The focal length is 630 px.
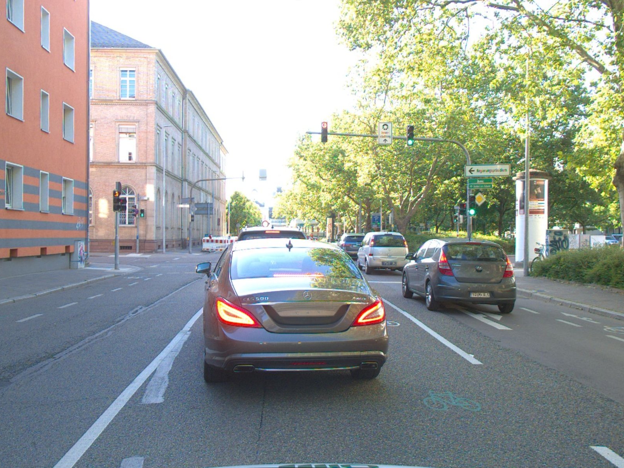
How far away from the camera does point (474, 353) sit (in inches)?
325

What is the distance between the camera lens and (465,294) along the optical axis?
12.4m

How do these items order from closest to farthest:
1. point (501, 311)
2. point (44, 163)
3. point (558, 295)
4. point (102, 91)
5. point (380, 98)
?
point (501, 311) < point (558, 295) < point (44, 163) < point (102, 91) < point (380, 98)

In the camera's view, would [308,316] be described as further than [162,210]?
No

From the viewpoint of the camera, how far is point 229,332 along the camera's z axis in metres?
5.66

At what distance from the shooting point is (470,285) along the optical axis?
40.8 ft

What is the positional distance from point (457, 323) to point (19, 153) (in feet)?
49.9

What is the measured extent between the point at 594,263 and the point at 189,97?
44.6 m

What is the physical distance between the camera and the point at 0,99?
1848cm

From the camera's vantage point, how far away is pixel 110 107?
43.7 meters

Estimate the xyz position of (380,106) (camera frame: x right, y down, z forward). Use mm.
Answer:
(6081, -10887, 56568)

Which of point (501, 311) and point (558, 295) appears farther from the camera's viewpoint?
point (558, 295)

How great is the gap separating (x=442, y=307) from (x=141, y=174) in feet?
114

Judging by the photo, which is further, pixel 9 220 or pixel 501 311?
pixel 9 220

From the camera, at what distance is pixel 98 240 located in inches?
1719

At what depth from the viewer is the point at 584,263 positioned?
19281 mm

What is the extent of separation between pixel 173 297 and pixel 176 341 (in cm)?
637

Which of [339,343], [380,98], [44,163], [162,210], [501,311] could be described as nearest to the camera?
[339,343]

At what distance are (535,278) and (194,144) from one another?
45981 mm

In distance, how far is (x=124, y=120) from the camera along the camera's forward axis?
144 feet

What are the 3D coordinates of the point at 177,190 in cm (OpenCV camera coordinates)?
(-1146, -354, 5337)

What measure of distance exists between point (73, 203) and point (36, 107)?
4985mm

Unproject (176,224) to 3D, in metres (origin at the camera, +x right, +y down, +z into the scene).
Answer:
(-11.53, -0.80, 53.31)
